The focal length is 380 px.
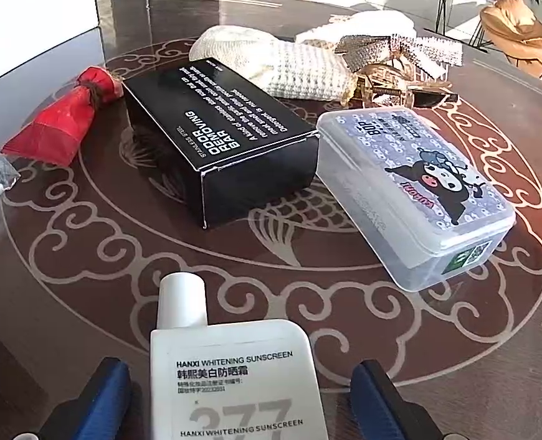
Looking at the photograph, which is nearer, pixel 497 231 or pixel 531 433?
pixel 531 433

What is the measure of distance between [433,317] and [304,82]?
170 millimetres

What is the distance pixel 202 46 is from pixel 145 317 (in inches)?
7.46

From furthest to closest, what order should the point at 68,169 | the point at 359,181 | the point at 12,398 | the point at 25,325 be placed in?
the point at 68,169
the point at 359,181
the point at 25,325
the point at 12,398

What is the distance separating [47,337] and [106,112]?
6.88 inches

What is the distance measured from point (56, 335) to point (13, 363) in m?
0.023

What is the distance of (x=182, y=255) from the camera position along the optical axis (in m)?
0.163

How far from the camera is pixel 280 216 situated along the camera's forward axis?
18.4 centimetres

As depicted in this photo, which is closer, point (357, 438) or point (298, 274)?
point (357, 438)

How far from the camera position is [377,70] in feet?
0.778

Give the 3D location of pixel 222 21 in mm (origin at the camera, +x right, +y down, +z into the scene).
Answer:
(-51, -234, 404)

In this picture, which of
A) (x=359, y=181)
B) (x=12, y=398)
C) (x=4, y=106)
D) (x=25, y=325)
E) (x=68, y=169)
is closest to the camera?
(x=12, y=398)

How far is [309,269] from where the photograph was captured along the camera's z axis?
0.163m

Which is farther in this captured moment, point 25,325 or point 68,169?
point 68,169

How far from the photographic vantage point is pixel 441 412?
12.0 cm

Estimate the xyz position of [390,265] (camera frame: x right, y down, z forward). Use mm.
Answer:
(52, 19, 160)

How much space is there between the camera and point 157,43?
0.352 meters

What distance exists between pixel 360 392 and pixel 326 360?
0.026 m

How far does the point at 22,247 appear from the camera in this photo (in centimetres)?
16.1

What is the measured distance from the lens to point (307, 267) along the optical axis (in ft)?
0.536

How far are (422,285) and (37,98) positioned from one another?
0.318 m

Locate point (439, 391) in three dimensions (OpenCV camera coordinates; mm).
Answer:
(66, 63, 126)

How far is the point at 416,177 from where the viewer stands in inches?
6.25
